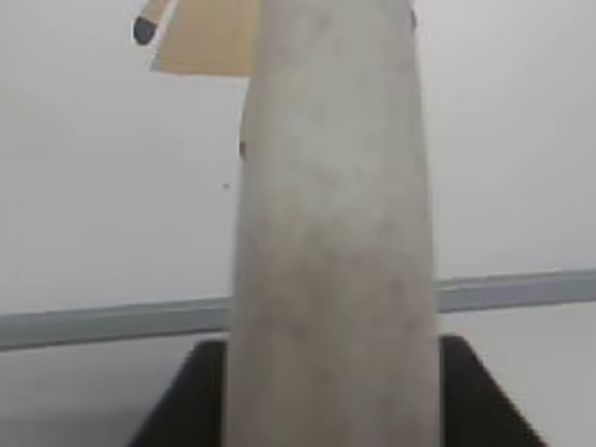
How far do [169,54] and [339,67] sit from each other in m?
0.172

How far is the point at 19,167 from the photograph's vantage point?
27.1 cm

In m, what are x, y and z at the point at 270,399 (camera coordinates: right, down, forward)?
(-0.002, 0.014, 0.090)

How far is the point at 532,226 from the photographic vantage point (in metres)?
0.274

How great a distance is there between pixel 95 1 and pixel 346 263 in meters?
0.191

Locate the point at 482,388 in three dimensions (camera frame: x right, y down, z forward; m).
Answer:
(0.017, 0.015, 0.104)

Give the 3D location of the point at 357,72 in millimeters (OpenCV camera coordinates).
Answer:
(5, -14, 102)

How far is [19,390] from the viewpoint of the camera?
282mm

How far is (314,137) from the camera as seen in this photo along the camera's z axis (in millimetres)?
99

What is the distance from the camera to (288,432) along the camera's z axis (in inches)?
3.48

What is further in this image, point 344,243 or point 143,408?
point 143,408

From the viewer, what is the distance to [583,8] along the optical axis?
0.882ft

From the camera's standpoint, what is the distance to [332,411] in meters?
0.088

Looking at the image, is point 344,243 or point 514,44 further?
point 514,44

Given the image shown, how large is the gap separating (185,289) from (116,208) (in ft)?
0.084

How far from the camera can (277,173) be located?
98 mm

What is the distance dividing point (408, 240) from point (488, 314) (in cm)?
19.1

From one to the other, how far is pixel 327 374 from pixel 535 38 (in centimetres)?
19.7

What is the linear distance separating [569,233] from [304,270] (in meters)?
0.193

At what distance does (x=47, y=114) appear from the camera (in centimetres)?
27.0
